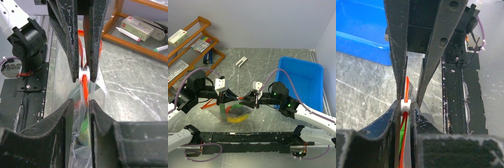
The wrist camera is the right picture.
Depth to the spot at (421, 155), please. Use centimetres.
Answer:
about 3.1 centimetres
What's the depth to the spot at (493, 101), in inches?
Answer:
about 18.0 inches
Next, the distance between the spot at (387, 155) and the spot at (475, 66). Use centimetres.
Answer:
about 50.5 centimetres
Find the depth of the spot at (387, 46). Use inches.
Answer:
about 14.6 inches
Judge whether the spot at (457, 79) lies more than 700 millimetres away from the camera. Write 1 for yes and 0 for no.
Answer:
0
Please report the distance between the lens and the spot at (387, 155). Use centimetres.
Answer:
about 4.9 centimetres
